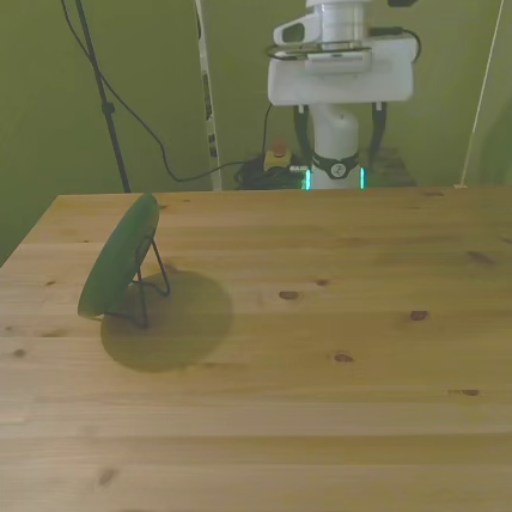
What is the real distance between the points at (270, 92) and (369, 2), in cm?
16.8
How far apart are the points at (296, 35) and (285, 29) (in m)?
0.016
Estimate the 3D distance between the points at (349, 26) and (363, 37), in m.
0.025
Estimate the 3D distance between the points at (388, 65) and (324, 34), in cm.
9.4
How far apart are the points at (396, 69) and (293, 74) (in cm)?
13.5
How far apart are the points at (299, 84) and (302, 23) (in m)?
0.077
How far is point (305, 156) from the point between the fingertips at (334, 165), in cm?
4.5
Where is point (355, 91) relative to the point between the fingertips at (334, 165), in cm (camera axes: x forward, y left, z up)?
-5.6, -2.1, 9.2
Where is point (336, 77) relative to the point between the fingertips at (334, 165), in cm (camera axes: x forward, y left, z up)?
-5.7, 0.5, 11.1
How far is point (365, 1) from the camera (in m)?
0.582
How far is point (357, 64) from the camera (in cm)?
61.5
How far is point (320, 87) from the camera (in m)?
0.631
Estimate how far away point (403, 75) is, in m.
0.606
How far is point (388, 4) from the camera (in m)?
0.668
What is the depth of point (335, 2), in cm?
57.1
